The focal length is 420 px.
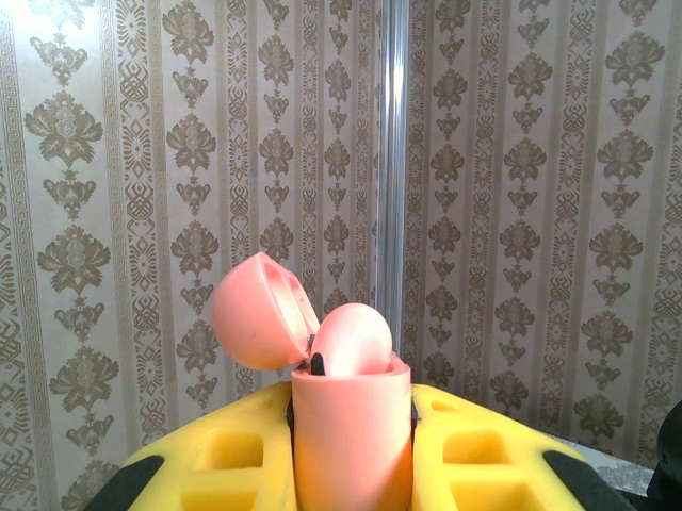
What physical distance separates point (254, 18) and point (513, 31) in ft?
1.388

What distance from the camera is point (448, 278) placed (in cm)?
80.3

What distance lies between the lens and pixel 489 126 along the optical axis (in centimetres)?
72.4

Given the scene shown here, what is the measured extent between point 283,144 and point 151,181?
0.221m

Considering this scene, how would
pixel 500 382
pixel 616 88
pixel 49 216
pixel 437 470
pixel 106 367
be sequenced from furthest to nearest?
pixel 500 382
pixel 616 88
pixel 106 367
pixel 49 216
pixel 437 470

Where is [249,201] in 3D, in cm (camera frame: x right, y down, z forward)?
(-13.9, -8.0, 61.0)

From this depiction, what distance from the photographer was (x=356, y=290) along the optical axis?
82.7 centimetres

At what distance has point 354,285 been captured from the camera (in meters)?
0.819

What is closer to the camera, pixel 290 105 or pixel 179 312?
pixel 179 312

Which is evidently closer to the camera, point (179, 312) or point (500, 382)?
point (179, 312)

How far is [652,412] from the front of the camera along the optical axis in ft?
1.993

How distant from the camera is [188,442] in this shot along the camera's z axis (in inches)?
2.69

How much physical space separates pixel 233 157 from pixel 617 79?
0.566 metres

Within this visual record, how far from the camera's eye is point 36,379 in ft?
1.395

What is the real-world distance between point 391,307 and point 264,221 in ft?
1.191

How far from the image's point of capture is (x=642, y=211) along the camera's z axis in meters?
0.594

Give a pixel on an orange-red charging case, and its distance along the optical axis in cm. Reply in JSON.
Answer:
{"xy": [352, 437], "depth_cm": 6.8}

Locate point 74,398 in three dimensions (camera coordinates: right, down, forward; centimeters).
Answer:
(-29.9, 15.7, 45.3)
